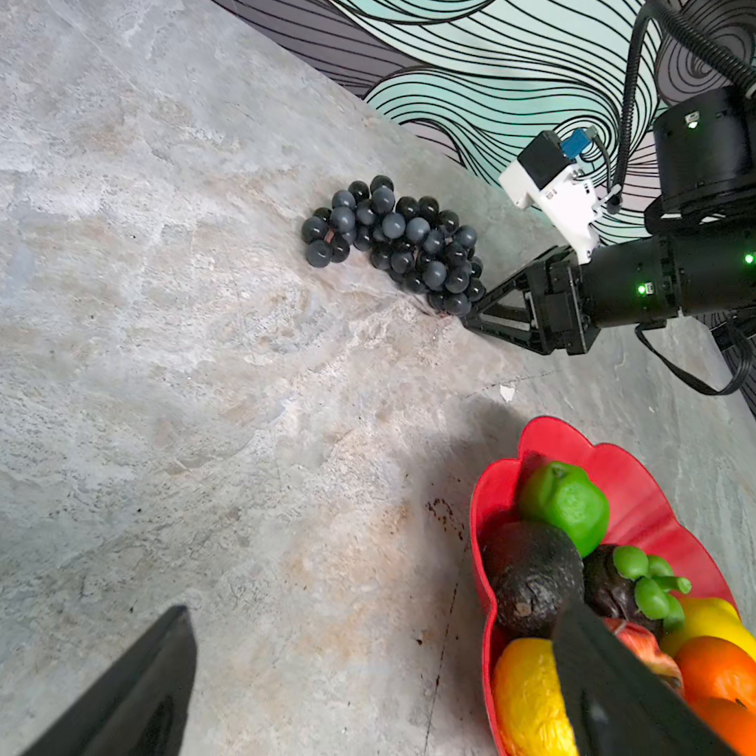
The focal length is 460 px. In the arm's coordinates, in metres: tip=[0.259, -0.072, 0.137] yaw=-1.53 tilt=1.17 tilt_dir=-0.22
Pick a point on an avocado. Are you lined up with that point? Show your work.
Avocado: at (529, 553)
Spot straight below the gripper: (195, 676)
Error right in the image: about 0.142 m
Error up in the image: about 0.049 m
Image right, in the arm's axes = (cos(yaw), sin(yaw)) = (cos(-1.53), sin(-1.53)) = (0.041, -0.999)
Image up, in the arm's axes = (-sin(yaw), cos(yaw)) = (0.999, 0.041)
Move = error right * image right + error up * image up = 0.142 * (0.041, -0.999) + 0.049 * (0.999, 0.041) = (0.055, -0.140) m
Target = tip + move = (0.259, -0.072) + (0.055, -0.140) = (0.314, -0.212) m
Length of the move = sqrt(0.055^2 + (-0.140)^2) = 0.150 m
Lined up (within 0.02 m)? 0.150 >= 0.02, so no
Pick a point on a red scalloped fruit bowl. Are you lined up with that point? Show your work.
Red scalloped fruit bowl: at (643, 524)
Spot straight below the gripper: (195, 676)
Error right in the image: about 0.304 m
Error up in the image: about 0.095 m
Image right, in the arm's axes = (cos(yaw), sin(yaw)) = (cos(-1.53), sin(-1.53)) = (0.041, -0.999)
Image up, in the arm's axes = (-sin(yaw), cos(yaw)) = (0.999, 0.041)
Move = error right * image right + error up * image up = 0.304 * (0.041, -0.999) + 0.095 * (0.999, 0.041) = (0.107, -0.300) m
Target = tip + move = (0.259, -0.072) + (0.107, -0.300) = (0.366, -0.372) m
Length of the move = sqrt(0.107^2 + (-0.300)^2) = 0.319 m
Lined up (within 0.02 m)? 0.319 >= 0.02, so no
